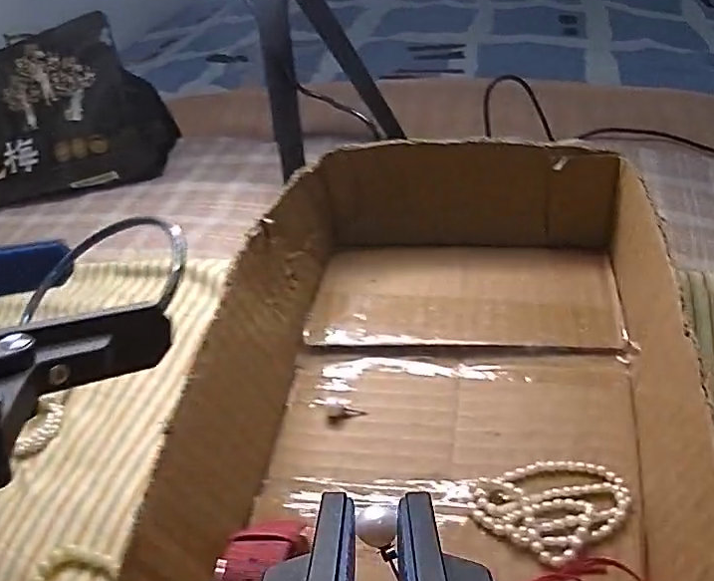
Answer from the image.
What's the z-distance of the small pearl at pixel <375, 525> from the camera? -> approx. 0.120m
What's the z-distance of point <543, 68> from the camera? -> approx. 0.559m
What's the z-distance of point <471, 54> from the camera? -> approx. 0.608m
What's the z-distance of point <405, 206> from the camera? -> approx. 0.329m
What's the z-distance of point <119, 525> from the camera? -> approx. 0.242m
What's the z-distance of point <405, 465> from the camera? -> approx. 0.240m
